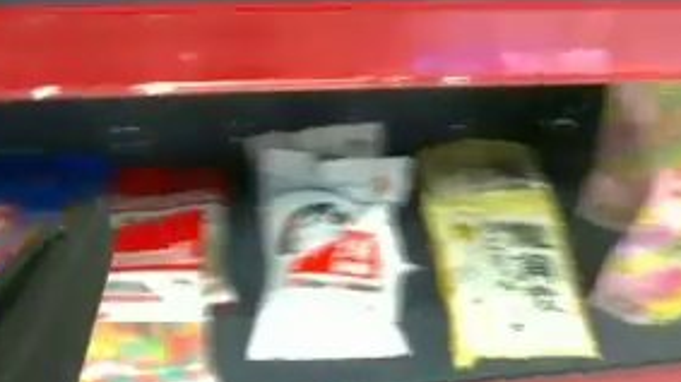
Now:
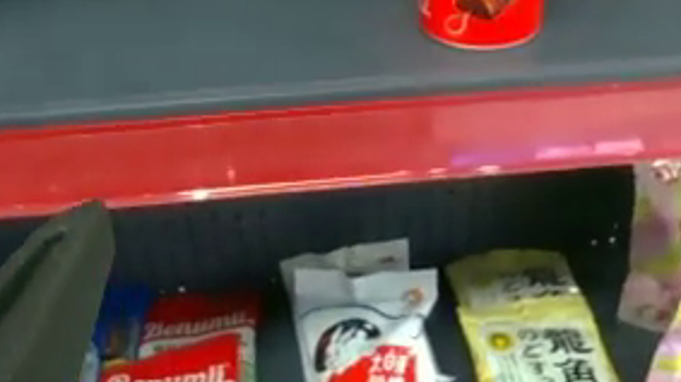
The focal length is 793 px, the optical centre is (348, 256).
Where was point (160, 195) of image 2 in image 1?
[133, 87]
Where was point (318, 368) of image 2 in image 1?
[282, 251]
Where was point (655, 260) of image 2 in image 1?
[622, 162]
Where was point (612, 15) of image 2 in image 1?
out of view
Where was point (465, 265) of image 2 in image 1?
[434, 153]
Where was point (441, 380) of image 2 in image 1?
[405, 269]
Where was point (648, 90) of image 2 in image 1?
[648, 9]
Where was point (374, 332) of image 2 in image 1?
[340, 217]
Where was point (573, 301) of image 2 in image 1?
[537, 196]
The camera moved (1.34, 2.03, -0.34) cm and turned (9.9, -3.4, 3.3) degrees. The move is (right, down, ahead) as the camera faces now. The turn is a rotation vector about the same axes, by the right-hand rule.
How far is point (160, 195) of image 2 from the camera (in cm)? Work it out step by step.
In image 1: (133, 87)
Lens distortion: small
Corrected for the turn = (133, 87) rotated by (-9.9, 3.4, -3.3) degrees = (181, 239)
Parallax in y = 239 - 195 = 44 px
Pixels from centre = 239 - 256 = -17 px
Depth = (focal length × move down - pixels from centre × move ahead) / parallax = (793 × 2.03 - (-17) × (-0.34)) / 44 = (1609.79 - 5.78) / 44 = 1604.01 / 44 = 36.5 cm
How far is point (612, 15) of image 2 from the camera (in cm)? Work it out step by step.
In image 1: out of view, so can't triangulate
Estimated depth ≈ 42.5 cm
